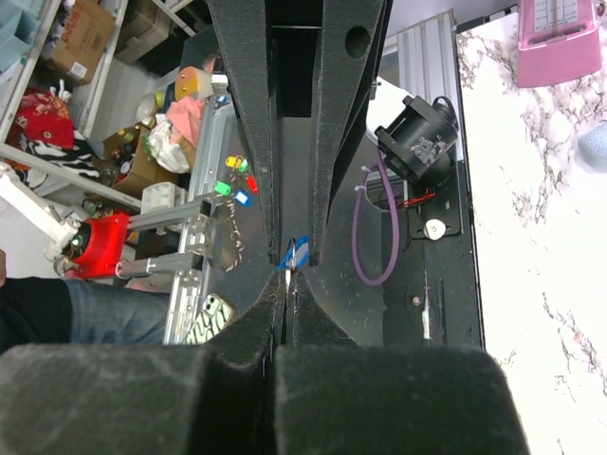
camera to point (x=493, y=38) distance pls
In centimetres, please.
56
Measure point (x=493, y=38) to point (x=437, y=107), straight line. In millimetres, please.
236
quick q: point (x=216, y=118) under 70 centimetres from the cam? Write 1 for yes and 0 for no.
0
